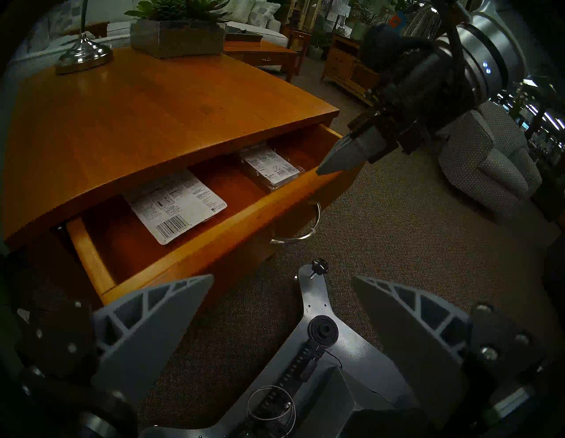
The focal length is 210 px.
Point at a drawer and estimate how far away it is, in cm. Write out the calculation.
Pixel: (338, 64)
Opposite edges: (332, 75), (343, 52)
Size in pixels = √((343 - 332)² + (75 - 52)²) = 25 px
True size ≈ 34.4 cm
Depth = focal length · true size / size in pixels = 210 · 34.4 / 25 = 289.0 cm
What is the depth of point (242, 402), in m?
0.471
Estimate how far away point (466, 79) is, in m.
0.138
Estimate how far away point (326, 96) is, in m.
2.553
